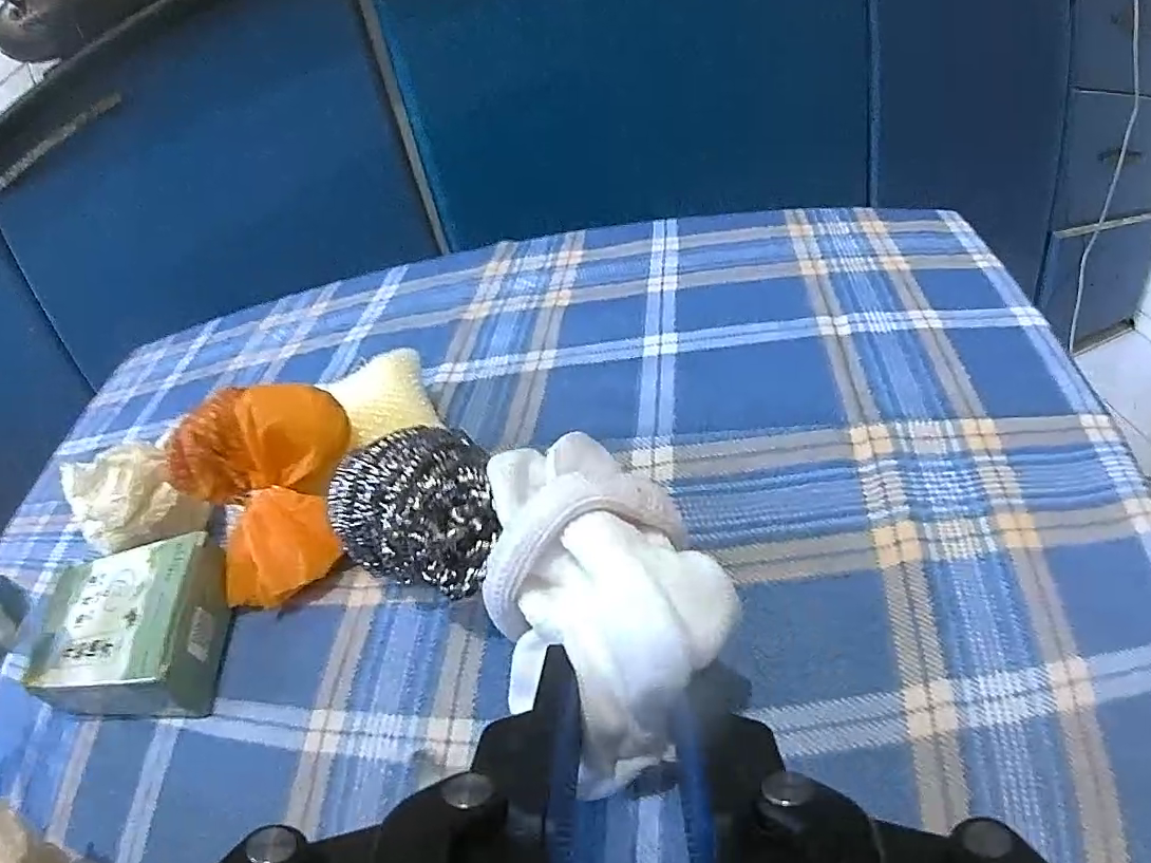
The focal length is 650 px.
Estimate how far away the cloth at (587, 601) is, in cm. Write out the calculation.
Physical size ≈ 4.4 cm
Edges: (512, 657), (683, 530)
Size in pixels = √((683 - 512)² + (657 - 530)²) = 213 px
Distance = focal length × physical size / size in pixels = 650 × 4.4 / 213 = 13.4 cm
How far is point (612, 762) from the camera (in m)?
0.121
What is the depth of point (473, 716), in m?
0.153
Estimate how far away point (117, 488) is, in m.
0.176
